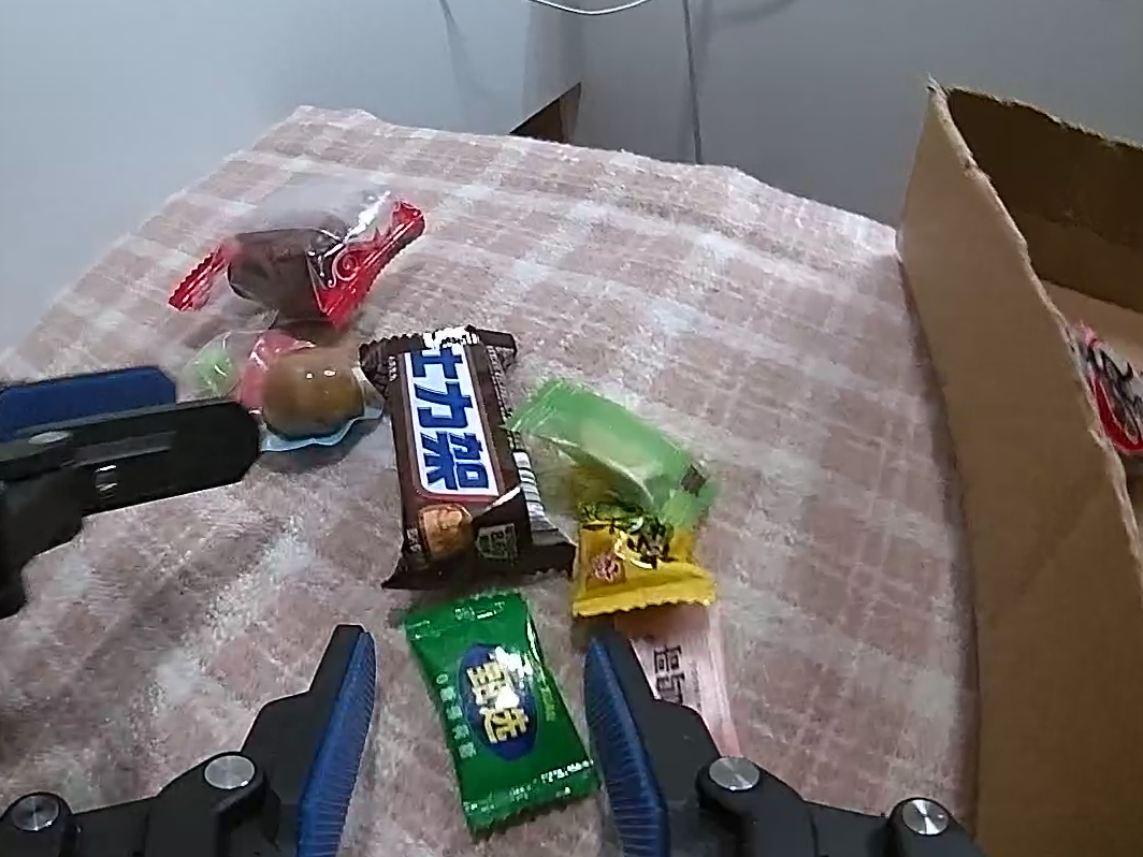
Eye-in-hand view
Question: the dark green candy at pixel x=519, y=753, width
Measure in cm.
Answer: The width of the dark green candy at pixel x=519, y=753 is 2.2 cm.

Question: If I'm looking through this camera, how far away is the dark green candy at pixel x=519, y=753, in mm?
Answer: From where the picture was taken, the dark green candy at pixel x=519, y=753 is about 113 mm away.

